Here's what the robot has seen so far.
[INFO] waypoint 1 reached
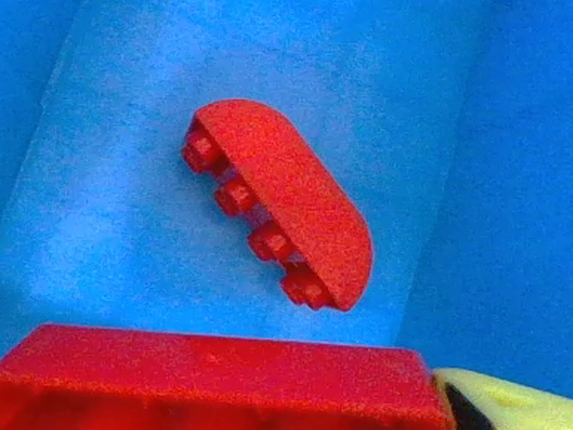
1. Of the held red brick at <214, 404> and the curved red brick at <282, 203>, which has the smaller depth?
The held red brick.
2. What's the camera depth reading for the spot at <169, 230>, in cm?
17.1cm.
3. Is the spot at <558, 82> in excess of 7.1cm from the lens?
Yes.
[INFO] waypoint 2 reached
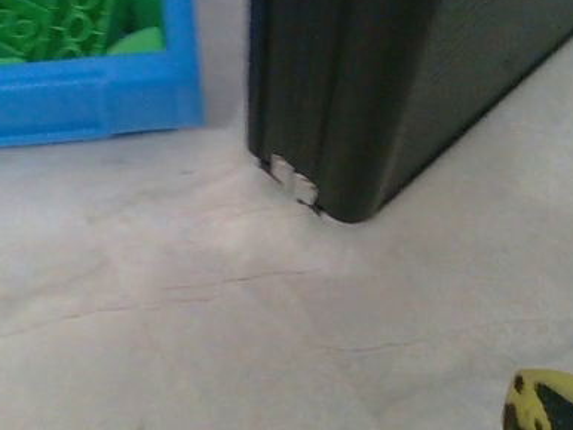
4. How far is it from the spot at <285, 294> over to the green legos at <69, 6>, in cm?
17.4cm.
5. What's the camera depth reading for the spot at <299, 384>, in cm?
21.7cm.
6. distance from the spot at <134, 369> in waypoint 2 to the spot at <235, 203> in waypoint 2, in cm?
8.3cm.
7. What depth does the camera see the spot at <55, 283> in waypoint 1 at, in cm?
16.2cm.
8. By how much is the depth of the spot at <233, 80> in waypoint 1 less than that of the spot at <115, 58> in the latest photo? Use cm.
4.1cm.
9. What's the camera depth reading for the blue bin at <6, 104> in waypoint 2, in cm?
21.9cm.
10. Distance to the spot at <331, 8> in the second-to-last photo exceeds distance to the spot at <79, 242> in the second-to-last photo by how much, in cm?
2.5cm.
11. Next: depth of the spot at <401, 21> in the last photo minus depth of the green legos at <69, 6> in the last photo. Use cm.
-12.0cm.
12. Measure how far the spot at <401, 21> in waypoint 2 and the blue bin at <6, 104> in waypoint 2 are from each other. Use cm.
15.6cm.
